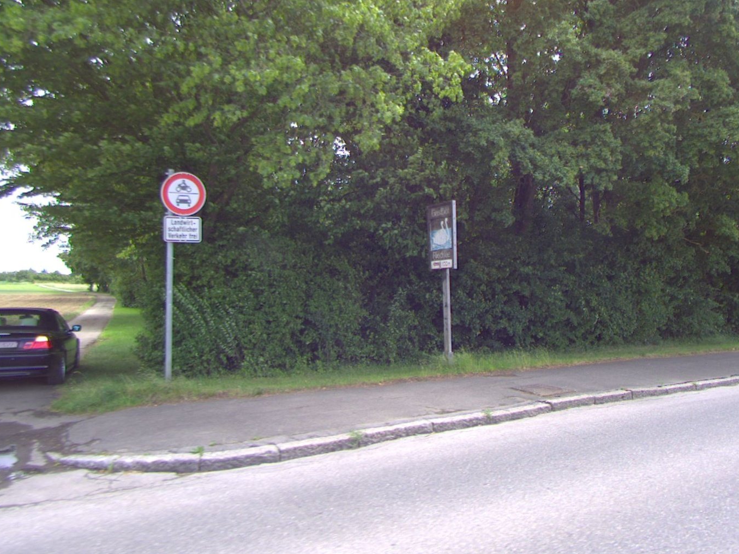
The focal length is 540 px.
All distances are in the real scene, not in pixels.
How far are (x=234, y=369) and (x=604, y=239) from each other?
989 centimetres

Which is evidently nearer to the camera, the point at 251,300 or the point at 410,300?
the point at 251,300

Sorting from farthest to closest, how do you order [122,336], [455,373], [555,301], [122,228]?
1. [122,336]
2. [555,301]
3. [122,228]
4. [455,373]

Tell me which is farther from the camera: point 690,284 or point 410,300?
point 690,284

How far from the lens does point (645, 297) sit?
1469cm

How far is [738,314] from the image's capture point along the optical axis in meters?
18.9

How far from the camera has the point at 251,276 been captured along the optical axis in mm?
10494

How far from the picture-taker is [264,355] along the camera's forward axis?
34.8ft

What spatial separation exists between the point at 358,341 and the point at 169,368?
3.96 metres

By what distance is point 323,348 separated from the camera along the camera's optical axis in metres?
11.3

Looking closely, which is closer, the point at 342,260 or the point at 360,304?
the point at 342,260

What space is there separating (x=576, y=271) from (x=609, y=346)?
6.82ft

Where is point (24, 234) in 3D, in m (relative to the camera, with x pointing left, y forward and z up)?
(21.89, 34.07, 2.61)

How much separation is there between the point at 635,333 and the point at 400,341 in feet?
21.9

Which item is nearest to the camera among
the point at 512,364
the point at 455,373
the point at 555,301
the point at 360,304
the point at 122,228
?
the point at 455,373

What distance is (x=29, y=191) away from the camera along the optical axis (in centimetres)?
928

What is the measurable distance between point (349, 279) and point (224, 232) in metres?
2.81

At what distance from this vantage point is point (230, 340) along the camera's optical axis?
33.2 ft

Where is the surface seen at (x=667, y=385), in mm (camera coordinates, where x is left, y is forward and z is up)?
(-4571, 8228, -1610)

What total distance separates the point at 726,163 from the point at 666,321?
6.43 m

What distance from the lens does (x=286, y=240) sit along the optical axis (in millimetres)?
10839

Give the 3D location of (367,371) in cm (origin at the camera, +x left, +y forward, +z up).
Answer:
(5, 953, -161)

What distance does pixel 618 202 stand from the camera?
43.5 ft
